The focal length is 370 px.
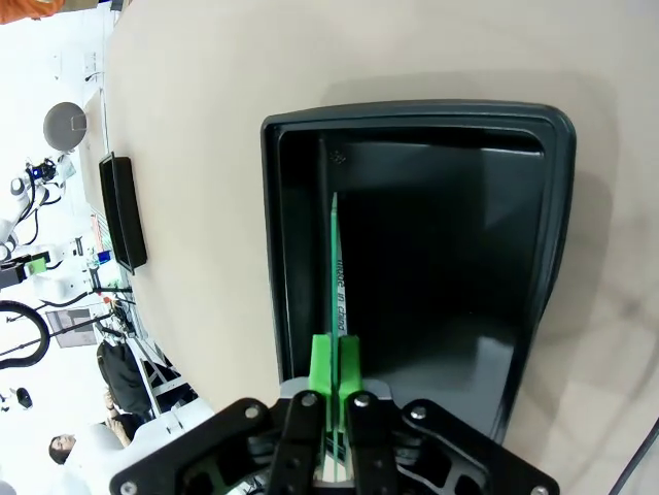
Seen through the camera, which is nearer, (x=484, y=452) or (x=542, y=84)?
(x=484, y=452)

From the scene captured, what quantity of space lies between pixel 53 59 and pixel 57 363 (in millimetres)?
2488

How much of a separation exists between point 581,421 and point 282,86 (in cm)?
22.7

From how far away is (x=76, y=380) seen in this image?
2.456 metres

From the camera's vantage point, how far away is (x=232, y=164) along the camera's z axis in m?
0.261

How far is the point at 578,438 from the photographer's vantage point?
0.386 ft

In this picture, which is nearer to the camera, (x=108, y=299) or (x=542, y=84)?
(x=542, y=84)

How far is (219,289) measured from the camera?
33.4 centimetres

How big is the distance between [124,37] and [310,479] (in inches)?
23.45

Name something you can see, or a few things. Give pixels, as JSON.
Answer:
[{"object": "BCB", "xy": [336, 278]}]

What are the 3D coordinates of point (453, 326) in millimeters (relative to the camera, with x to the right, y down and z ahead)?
(55, 30, 155)

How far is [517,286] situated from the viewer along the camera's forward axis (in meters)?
0.128

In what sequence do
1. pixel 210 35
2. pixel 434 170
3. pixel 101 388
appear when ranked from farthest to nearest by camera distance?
pixel 101 388, pixel 210 35, pixel 434 170

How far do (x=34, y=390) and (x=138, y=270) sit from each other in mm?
2849

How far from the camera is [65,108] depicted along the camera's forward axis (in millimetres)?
1390

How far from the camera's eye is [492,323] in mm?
139

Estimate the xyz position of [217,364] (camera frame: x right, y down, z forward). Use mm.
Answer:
(-129, 124, 404)

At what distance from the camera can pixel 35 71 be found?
1981 millimetres
